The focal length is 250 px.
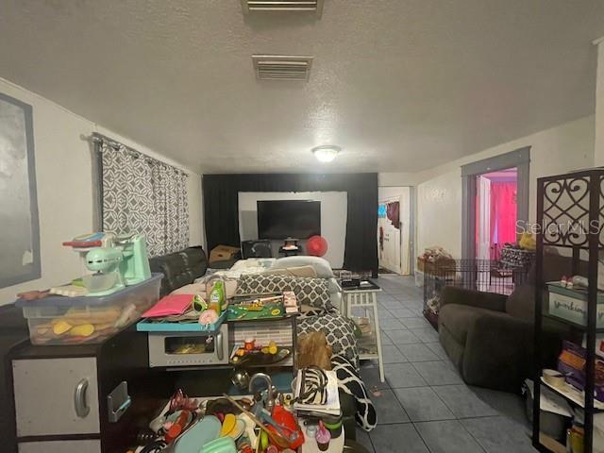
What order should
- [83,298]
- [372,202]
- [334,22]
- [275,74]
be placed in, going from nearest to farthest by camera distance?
[83,298] < [334,22] < [275,74] < [372,202]

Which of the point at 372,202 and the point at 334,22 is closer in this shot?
the point at 334,22

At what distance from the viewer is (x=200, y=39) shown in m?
1.12

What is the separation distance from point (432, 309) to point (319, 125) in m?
2.49

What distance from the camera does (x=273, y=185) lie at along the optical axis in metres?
4.99

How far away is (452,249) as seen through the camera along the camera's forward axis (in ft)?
12.7

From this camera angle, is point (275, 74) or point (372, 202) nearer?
point (275, 74)

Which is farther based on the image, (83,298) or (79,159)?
(79,159)

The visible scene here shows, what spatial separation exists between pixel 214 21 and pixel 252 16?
16 centimetres

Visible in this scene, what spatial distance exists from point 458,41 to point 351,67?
1.60ft

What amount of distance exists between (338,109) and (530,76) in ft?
3.74

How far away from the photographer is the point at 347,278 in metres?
2.40

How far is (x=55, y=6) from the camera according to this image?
36.7 inches

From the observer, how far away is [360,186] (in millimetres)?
5129

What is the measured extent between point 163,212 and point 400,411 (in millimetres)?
3190

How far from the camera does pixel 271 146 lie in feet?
9.64

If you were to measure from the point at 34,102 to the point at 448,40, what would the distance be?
2405 mm

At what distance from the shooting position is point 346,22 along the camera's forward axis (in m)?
1.03

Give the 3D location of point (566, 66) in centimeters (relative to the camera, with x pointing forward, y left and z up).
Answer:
(138, -144, 87)

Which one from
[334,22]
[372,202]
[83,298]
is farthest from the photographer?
[372,202]

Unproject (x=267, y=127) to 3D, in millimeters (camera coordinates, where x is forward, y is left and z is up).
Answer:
(2293, 311, 890)

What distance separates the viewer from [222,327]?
0.97 meters

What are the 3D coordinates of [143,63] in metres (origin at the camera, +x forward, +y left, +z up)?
(1.29, 0.80, 0.83)
